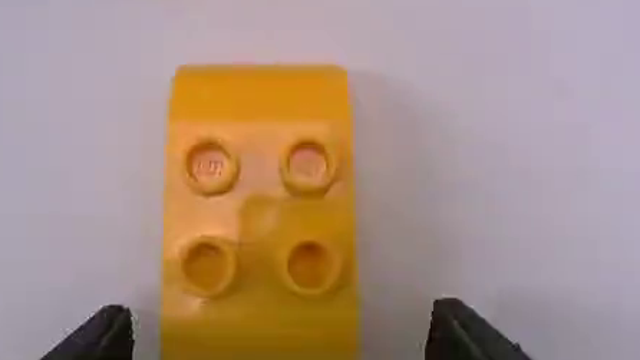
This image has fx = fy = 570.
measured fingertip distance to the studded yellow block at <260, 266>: 0.7 in.
